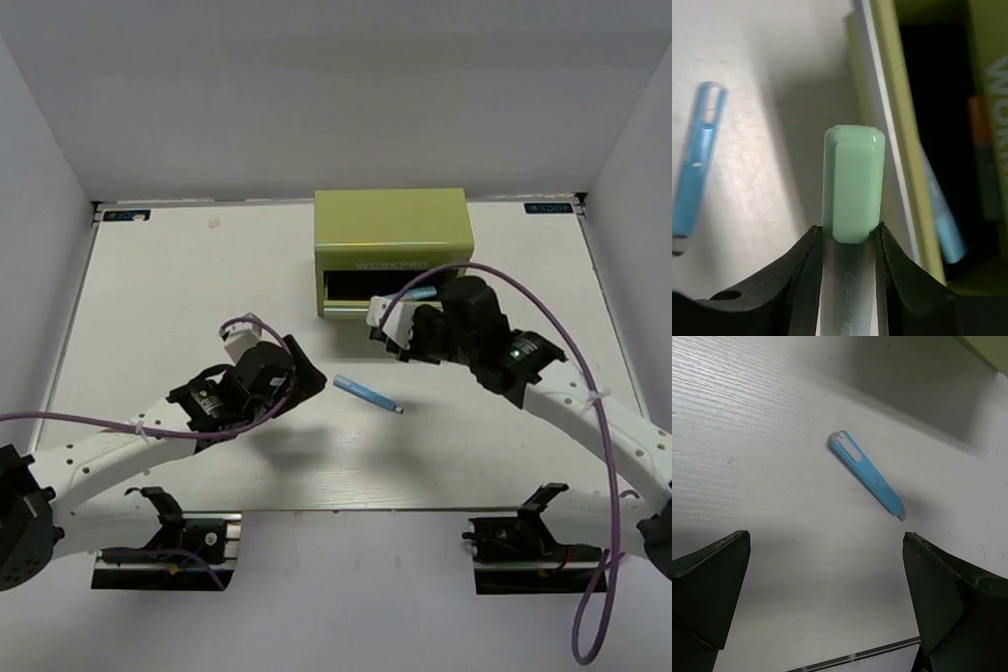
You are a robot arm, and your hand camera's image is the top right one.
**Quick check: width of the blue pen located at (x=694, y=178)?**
0.9 inches

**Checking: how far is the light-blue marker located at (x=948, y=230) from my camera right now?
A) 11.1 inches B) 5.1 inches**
A

